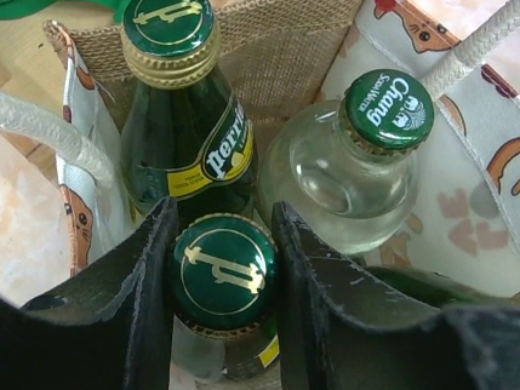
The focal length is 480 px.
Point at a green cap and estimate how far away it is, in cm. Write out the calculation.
Position in the image: (222, 265)
Edges: (169, 276), (276, 276)
Span in pixels = 276 - 169 = 107 px
Physical span ≈ 2.0 cm
Distance from the camera = focal length · physical span / span in pixels = 480 · 2.0 / 107 = 9.0 cm
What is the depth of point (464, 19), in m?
0.358
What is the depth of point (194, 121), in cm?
16.1
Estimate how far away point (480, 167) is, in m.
0.187
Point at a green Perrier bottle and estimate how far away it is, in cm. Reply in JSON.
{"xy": [187, 136], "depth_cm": 16.5}
